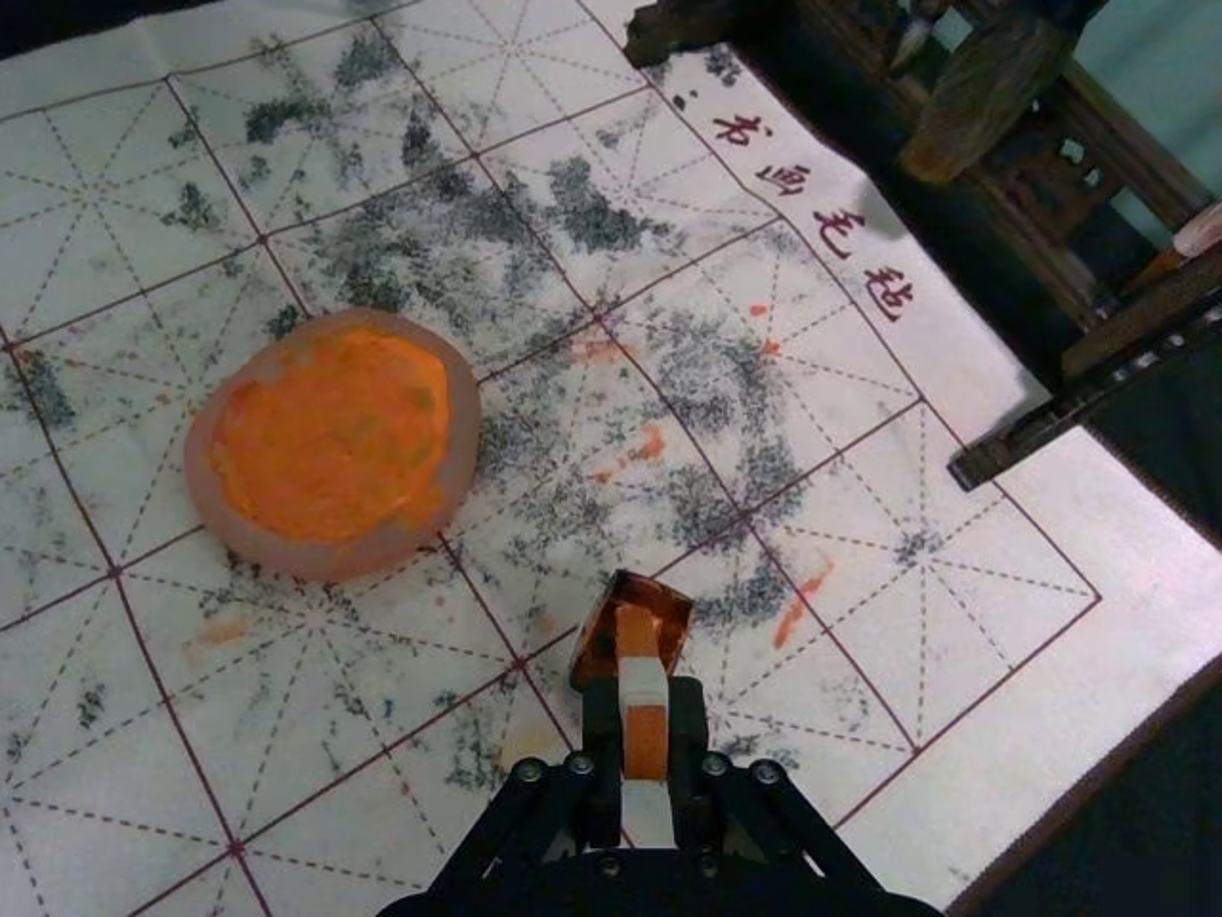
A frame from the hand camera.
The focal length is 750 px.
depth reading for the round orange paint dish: 263 mm
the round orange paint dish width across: 103 mm
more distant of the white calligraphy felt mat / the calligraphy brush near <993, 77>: the white calligraphy felt mat
